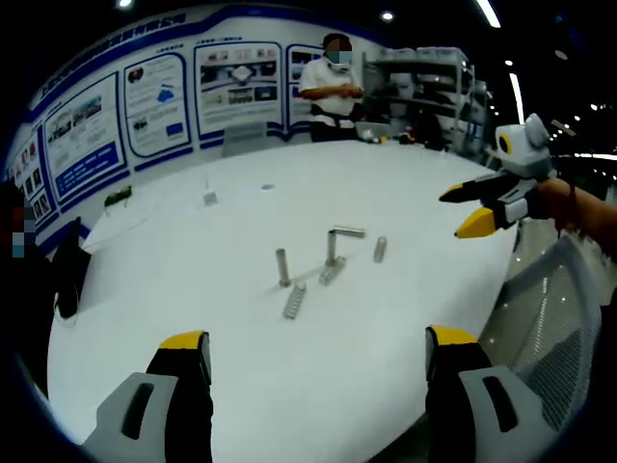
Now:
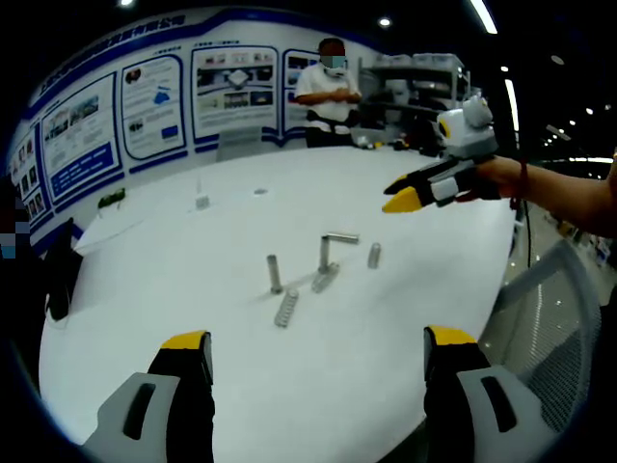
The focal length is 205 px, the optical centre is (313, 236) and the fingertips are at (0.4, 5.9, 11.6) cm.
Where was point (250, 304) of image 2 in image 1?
[257, 298]
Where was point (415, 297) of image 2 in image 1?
[419, 290]
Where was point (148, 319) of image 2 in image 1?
[155, 316]
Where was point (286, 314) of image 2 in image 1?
[294, 307]
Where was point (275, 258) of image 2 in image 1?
[283, 251]
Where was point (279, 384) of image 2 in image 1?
[286, 375]
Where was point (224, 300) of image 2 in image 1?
[232, 294]
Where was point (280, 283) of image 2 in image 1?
[288, 276]
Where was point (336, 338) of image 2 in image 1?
[343, 329]
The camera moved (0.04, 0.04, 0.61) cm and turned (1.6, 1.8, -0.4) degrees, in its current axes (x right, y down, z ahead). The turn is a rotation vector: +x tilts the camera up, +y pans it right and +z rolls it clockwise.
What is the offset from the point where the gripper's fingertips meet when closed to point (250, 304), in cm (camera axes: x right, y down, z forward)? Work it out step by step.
Match in image 1: (257, 298)
Lens distortion: small
With the camera's turn undone = (257, 298) rotated by (-1.6, -1.8, 0.4) degrees = (249, 304)
Parallax in x = 249 - 250 = -1 px, too small to triangulate
Depth by eye ≈ 24.7 cm
Right of the camera ≈ -8.3 cm
Down from the camera ≈ 8.8 cm
From the fingertips = (right, down, depth) - fingertips = (-8.3, 8.8, 24.7) - (0.4, 5.9, 11.6) = (-8.7, 2.9, 13.1) cm
Would closing now pinch that exact spot? no
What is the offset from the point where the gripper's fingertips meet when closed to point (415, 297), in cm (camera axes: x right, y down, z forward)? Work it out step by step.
Match in image 1: (419, 290)
Lens distortion: too large to triangulate
Depth by eye ≈ 25.6 cm
Right of the camera ≈ 14.4 cm
Down from the camera ≈ 8.7 cm
From the fingertips = (right, down, depth) - fingertips = (14.4, 8.7, 25.6) - (0.4, 5.9, 11.6) = (14.0, 2.8, 14.0) cm
Would closing now pinch that exact spot? no
